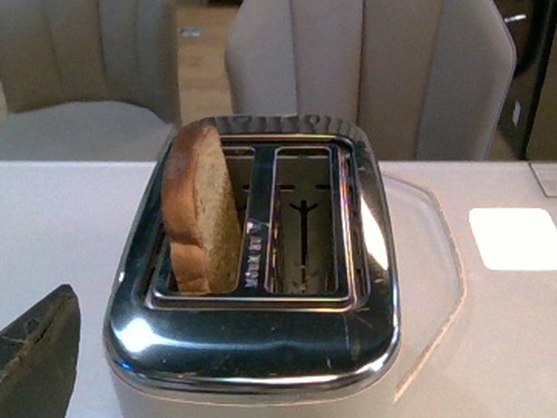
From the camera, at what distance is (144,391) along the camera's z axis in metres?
0.283

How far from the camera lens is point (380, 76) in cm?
113.5

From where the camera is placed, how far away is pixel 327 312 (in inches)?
11.93

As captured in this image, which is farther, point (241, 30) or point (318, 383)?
point (241, 30)

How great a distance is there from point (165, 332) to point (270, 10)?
2.778 feet

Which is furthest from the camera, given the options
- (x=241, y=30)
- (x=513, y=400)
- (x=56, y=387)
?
(x=241, y=30)

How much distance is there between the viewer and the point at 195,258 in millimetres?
328

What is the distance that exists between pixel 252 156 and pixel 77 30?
44.68 inches

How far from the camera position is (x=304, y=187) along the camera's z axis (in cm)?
44.4

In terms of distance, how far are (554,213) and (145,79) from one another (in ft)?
3.335

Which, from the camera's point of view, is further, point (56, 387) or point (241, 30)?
point (241, 30)

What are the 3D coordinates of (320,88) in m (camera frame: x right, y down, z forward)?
(0.078, -0.226, 1.140)

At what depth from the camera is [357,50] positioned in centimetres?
112.3

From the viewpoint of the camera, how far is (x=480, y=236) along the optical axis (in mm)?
641

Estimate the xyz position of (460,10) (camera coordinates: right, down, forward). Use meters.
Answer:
(0.310, -0.339, 1.025)

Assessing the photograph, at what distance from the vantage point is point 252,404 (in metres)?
0.278

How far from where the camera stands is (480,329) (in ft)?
1.780

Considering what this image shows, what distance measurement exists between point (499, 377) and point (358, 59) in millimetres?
755

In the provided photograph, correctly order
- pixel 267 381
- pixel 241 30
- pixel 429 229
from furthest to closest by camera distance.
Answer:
pixel 241 30 → pixel 429 229 → pixel 267 381

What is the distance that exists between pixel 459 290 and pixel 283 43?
0.637m

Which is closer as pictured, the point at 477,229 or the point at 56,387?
the point at 56,387

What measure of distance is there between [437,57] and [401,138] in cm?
17.1

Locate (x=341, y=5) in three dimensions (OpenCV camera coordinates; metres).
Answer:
(0.114, -0.366, 1.083)
